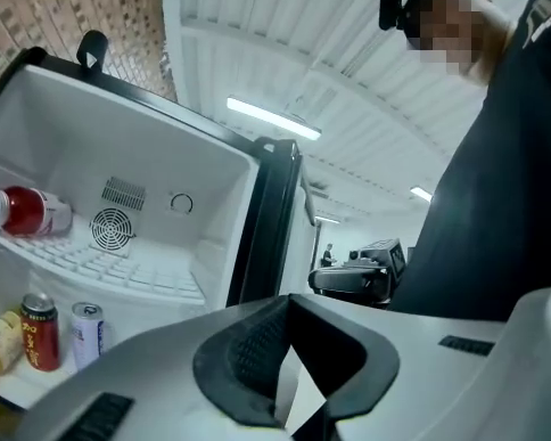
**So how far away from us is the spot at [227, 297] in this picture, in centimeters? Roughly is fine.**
Somewhere near 21cm.

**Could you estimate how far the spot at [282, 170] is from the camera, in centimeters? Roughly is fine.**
About 22cm from the camera.

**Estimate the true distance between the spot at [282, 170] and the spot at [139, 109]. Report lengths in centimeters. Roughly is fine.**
I'd say 19cm.

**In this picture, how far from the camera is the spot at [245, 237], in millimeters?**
About 219mm.

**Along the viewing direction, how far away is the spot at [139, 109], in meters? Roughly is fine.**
The depth is 0.15m.

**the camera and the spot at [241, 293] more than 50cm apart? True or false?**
false

